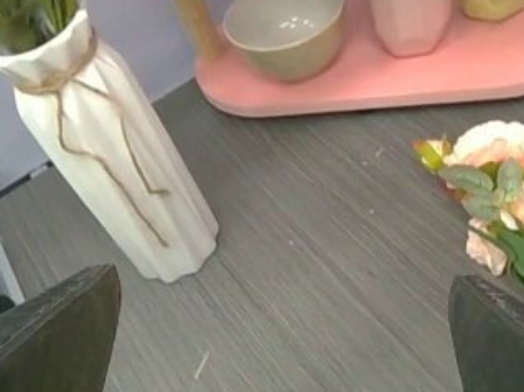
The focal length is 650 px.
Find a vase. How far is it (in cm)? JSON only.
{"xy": [83, 106], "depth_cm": 40.6}
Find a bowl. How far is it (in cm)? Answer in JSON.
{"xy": [284, 23], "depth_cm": 63.0}
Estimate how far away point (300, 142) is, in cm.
61.4
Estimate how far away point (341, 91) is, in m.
0.602
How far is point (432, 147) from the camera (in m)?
0.496
